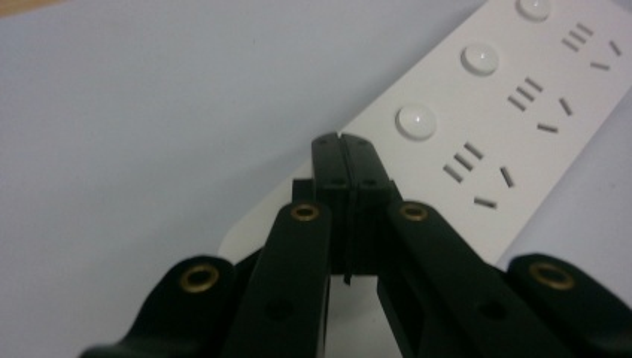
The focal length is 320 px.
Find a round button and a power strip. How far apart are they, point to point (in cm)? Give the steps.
Round button: pixel (415, 121), depth ≈ 11.8 cm
Power strip: pixel (479, 127), depth ≈ 12.0 cm
Gap in the image plane ≈ 2.5 cm
Depth gap = 12.0 − 11.8 = 0.2 cm
Straight-line distance = √(gap in the image plane² + depth gap²) = √(2.5² + 0.2²) = 2.5 cm
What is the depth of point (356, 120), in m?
0.118
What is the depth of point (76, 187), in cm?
13.5
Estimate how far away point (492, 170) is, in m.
0.114
